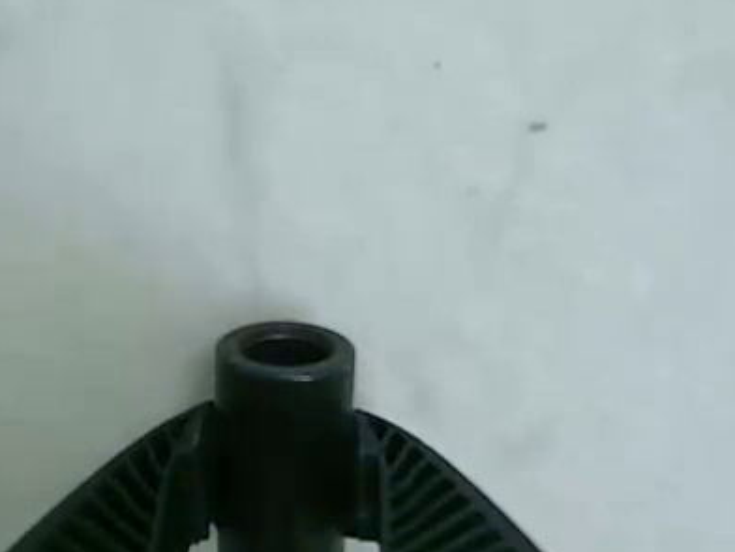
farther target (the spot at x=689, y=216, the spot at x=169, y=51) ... The spot at x=689, y=216.
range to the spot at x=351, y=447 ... 0.13m.
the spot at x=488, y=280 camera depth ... 0.15m.
